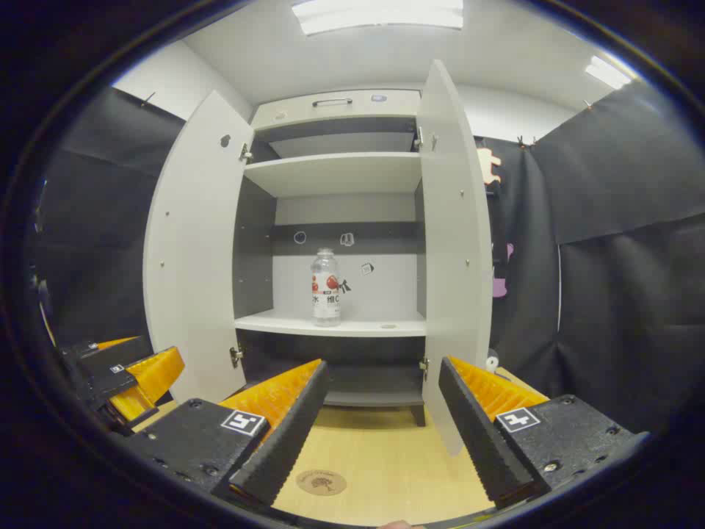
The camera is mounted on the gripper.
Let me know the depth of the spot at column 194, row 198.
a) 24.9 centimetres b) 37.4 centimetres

b

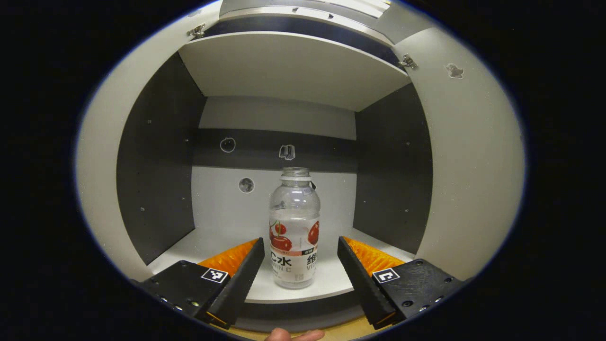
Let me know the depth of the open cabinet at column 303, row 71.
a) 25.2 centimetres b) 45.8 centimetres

a

